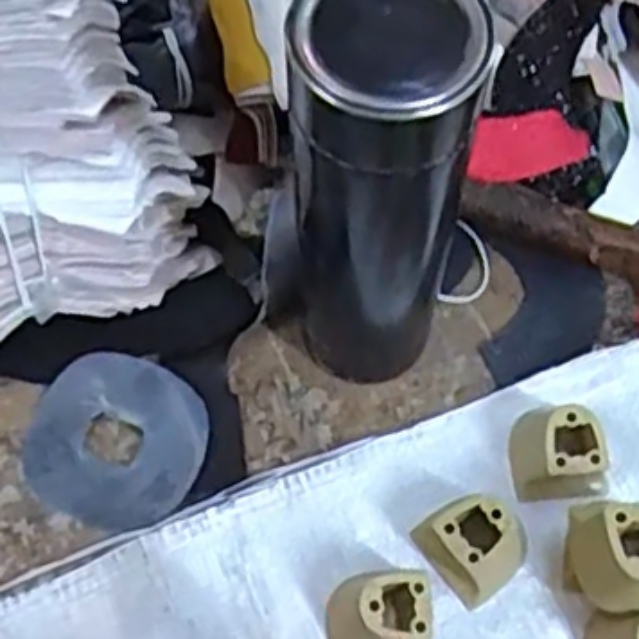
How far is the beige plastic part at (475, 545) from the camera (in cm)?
44.4
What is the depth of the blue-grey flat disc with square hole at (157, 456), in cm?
47.0
